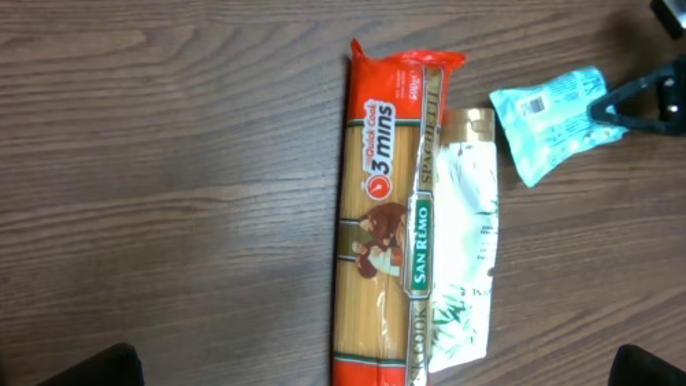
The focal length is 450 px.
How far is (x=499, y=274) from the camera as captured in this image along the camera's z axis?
0.390 meters

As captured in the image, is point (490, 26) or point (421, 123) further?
point (490, 26)

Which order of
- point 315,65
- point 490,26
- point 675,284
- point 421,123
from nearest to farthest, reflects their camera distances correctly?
point 421,123, point 315,65, point 490,26, point 675,284

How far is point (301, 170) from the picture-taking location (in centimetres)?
36.2

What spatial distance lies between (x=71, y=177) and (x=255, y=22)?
17.9 cm

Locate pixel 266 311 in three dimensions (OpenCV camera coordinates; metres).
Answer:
(-0.060, 0.094, 0.352)

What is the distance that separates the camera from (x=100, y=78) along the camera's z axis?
1.107ft

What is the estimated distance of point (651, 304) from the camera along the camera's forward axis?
42.0cm

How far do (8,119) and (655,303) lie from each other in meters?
0.578

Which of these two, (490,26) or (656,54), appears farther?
(656,54)

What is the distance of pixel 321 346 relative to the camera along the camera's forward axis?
1.177ft

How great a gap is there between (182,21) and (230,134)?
0.303ft

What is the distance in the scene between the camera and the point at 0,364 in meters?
0.317

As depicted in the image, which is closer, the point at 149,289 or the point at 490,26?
the point at 149,289

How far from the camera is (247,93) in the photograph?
0.357m

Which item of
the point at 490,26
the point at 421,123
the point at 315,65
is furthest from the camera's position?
the point at 490,26

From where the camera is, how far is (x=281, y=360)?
1.156 ft

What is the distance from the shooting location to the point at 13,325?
320mm

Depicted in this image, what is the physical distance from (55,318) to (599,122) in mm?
468

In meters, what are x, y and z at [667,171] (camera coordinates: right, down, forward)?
(0.328, -0.022, 0.430)

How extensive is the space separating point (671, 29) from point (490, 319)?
0.965 ft

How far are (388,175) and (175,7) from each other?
20.6 centimetres

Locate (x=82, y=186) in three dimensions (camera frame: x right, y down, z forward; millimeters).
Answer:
(-188, -4, 332)
